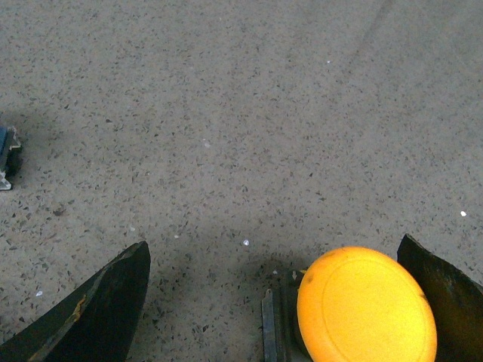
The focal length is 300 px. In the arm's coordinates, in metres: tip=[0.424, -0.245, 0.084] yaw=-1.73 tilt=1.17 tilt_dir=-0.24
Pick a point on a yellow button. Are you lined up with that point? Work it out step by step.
Yellow button: pixel (364, 311)
Where the gripper would land, going straight down: (234, 296)
Gap right in the image ≈ 0.019 m
Gap up in the image ≈ -0.023 m
Image right, in the arm's axes = (cos(yaw), sin(yaw)) = (cos(-1.73), sin(-1.73)) = (-0.159, -0.987)
Image up, in the arm's axes = (-sin(yaw), cos(yaw)) = (0.987, -0.159)
Move = gap right × image right + gap up × image up = 0.019 × (-0.159, -0.987) + (-0.023) × (0.987, -0.159) = (-0.026, -0.015) m
New position = tip + move = (0.424, -0.245) + (-0.026, -0.015) = (0.398, -0.260) m
Length of the move = √((-0.026)² + (-0.015)²) = 0.030 m
Lined up (within 0.02 m)? 0.030 ≥ 0.02, so no
